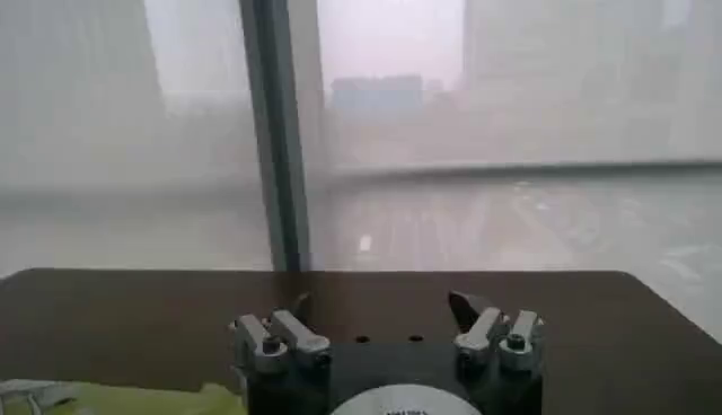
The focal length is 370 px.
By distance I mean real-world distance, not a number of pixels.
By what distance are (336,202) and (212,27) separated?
45.2 cm

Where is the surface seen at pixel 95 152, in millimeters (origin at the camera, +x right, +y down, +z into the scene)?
(-626, -140, 848)

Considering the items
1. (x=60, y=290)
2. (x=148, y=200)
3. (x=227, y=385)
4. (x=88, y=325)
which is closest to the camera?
(x=227, y=385)

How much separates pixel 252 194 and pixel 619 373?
0.748 metres

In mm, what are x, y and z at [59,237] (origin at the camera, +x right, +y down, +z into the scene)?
(-763, 62, 909)

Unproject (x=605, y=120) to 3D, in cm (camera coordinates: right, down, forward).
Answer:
(48.7, -18.7, 73.4)

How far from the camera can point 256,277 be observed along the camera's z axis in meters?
0.695

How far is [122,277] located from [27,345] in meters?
0.220

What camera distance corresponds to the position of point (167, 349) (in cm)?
48.8

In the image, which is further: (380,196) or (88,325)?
(380,196)

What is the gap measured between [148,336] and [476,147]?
682 millimetres

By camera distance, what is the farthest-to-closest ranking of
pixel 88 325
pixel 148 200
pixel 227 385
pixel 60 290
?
1. pixel 148 200
2. pixel 60 290
3. pixel 88 325
4. pixel 227 385

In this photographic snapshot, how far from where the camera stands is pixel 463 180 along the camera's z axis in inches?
31.70

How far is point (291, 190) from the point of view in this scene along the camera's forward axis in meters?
0.855

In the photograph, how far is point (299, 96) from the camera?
80.0 centimetres

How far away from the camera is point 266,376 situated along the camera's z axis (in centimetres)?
12.8

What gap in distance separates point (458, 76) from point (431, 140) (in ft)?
0.454

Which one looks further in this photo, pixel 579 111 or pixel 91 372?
pixel 579 111

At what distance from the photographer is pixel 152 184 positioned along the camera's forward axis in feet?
2.835

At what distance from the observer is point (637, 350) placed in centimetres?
43.0

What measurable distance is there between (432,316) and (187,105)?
2.241 feet

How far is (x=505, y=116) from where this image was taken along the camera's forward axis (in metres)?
0.755

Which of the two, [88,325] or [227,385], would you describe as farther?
[88,325]
